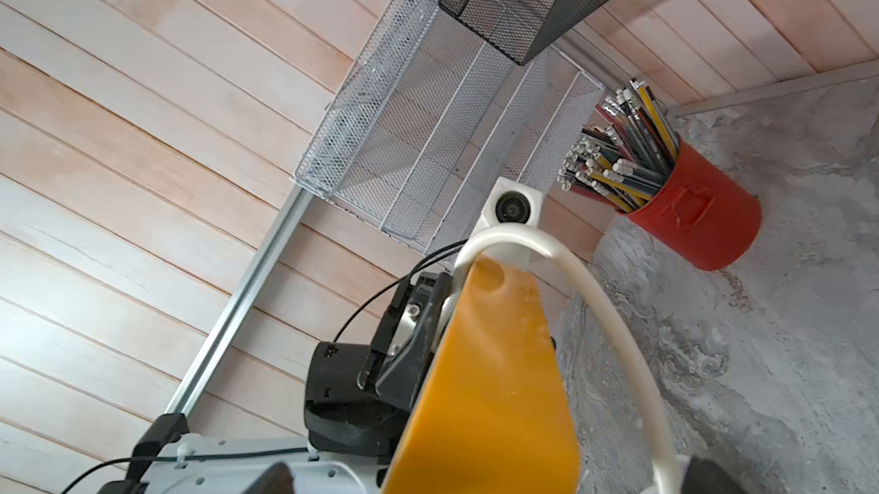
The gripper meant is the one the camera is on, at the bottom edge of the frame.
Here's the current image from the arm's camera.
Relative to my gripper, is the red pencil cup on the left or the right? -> Right.
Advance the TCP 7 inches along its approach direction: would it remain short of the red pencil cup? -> Yes.
